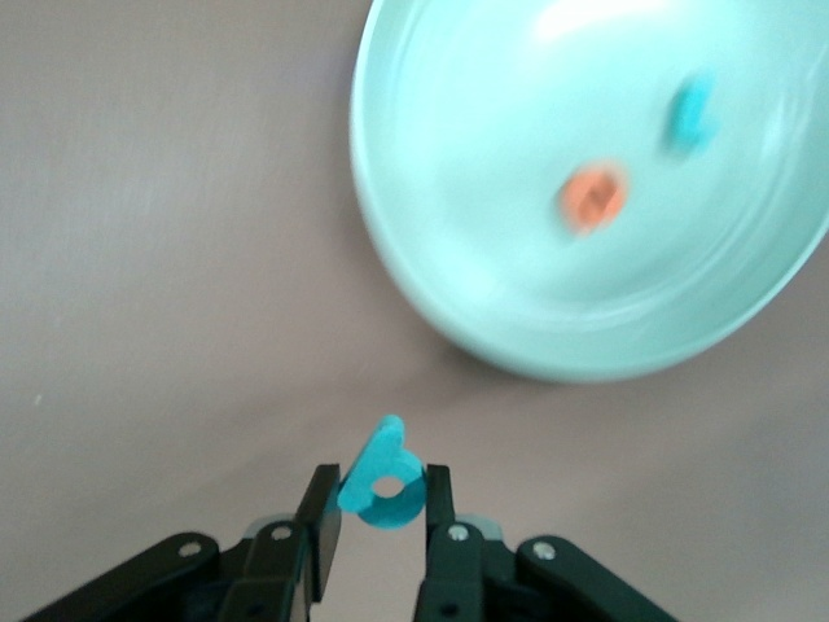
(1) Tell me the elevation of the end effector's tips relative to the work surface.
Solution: 7.5 cm
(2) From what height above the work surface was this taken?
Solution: 21.9 cm
